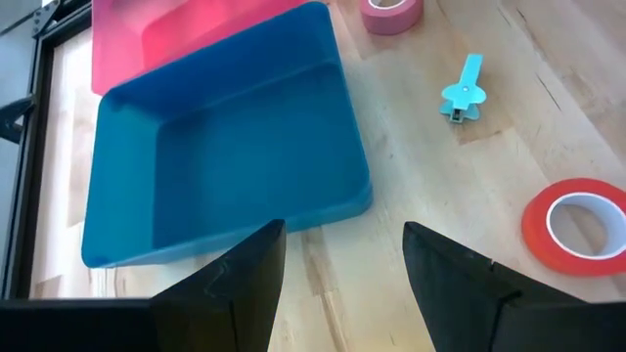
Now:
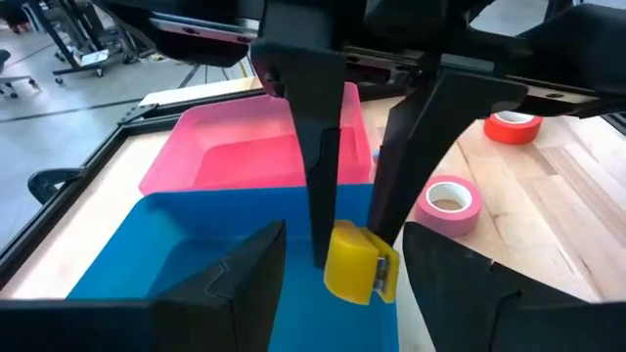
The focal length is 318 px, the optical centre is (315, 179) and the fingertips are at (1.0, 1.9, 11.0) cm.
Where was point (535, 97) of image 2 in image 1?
out of view
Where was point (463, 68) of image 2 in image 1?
out of view
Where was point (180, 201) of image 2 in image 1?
[140, 89]
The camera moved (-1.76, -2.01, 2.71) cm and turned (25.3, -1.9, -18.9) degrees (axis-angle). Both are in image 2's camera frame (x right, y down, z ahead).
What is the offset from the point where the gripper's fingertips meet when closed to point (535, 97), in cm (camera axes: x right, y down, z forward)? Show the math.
Match in image 1: out of view, so can't triangulate
Depth by eye: about 13.3 cm
Right of the camera = (x - centre x) * depth / focal length = (535 - 315) * 13.3 / 318 = 9.2 cm
Down from the camera = (y - centre y) * depth / focal length = (97 - 179) * 13.3 / 318 = -3.4 cm
Offset = (right, down, depth) - fingertips = (9.2, -3.4, 13.3) - (1.0, 1.9, 11.0) = (8.2, -5.3, 2.3) cm
Between the fingers? no
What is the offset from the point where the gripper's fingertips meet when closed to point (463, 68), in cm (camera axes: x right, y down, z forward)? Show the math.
Match in image 1: out of view, so can't triangulate
Depth by eye: about 11.0 cm
Right of the camera = (x - centre x) * depth / focal length = (463 - 315) * 11.0 / 318 = 5.1 cm
Down from the camera = (y - centre y) * depth / focal length = (68 - 179) * 11.0 / 318 = -3.8 cm
Offset = (right, down, depth) - fingertips = (5.1, -3.8, 11.0) - (1.0, 1.9, 11.0) = (4.1, -5.7, 0.0) cm
Between the fingers? no
